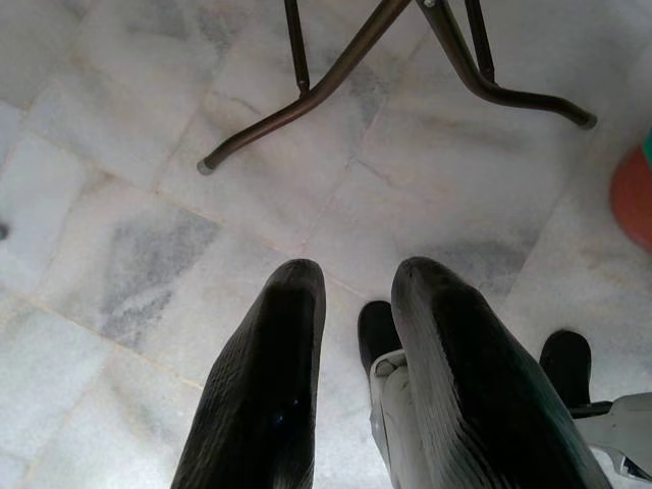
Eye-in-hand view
- how far away is point (160, 273) from the camera in this shot
- 664 mm
- Can you tell how far the floor seen at (123, 246) is from the camera?
- 673 mm
- For this image, determine the depth of point (602, 371).
- 615 mm
